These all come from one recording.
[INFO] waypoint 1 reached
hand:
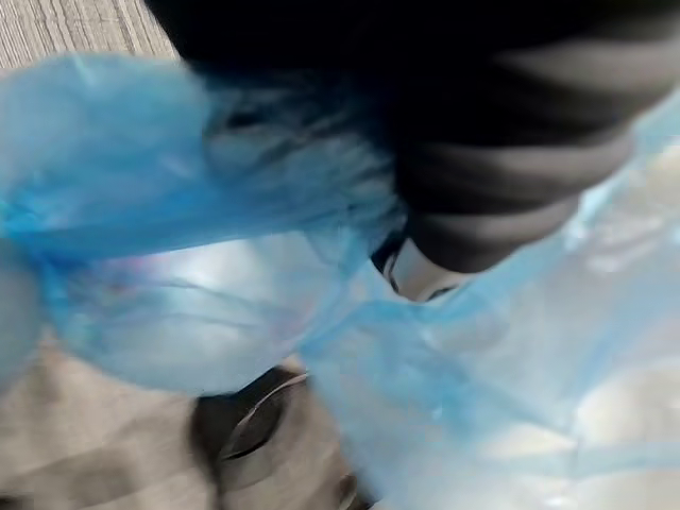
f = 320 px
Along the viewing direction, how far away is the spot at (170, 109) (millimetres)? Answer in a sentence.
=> The depth is 65 mm.
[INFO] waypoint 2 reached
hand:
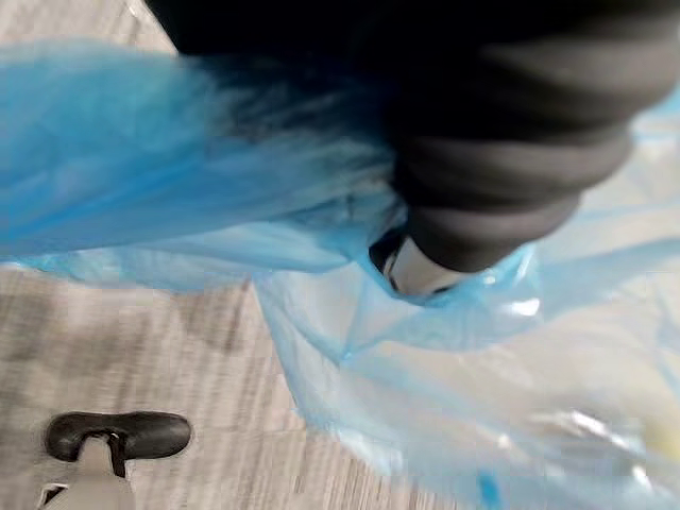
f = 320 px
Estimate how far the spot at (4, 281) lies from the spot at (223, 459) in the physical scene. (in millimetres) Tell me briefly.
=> 441 mm
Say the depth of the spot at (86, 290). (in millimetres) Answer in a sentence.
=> I'd estimate 483 mm.
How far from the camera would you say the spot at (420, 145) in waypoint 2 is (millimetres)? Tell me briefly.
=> 53 mm or so.
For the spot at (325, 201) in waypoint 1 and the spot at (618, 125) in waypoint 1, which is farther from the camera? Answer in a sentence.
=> The spot at (325, 201) in waypoint 1 sits farther back.
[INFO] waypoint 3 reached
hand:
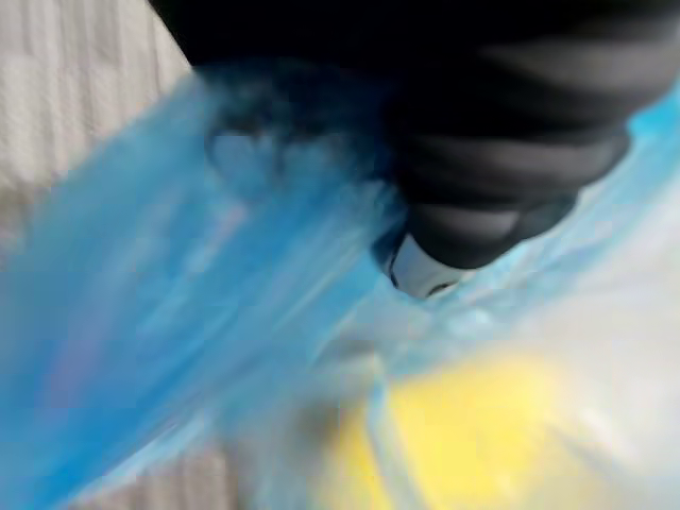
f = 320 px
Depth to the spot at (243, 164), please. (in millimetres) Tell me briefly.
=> Roughly 84 mm from the viewpoint.
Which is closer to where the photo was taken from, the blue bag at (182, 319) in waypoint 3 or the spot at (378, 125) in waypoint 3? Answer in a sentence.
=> It looks like the spot at (378, 125) in waypoint 3 is nearer.
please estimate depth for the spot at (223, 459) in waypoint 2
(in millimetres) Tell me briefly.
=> 590 mm or so.
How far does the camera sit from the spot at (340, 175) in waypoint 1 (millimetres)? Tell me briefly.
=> 77 mm, roughly.
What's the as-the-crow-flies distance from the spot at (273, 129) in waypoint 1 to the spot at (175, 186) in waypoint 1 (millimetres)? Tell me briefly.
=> Somewhere around 26 mm.
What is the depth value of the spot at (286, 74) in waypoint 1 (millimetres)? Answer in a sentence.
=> That's 61 mm.
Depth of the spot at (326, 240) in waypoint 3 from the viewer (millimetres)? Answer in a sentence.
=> It's 95 mm away.
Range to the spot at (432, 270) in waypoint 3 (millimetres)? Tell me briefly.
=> Approximately 79 mm.
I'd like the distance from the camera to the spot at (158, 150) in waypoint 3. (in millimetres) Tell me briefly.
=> Roughly 86 mm.
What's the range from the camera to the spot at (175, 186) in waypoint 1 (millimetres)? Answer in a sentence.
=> The spot at (175, 186) in waypoint 1 sits about 73 mm away.
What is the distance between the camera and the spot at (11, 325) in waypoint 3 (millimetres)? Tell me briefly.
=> Somewhere near 89 mm.
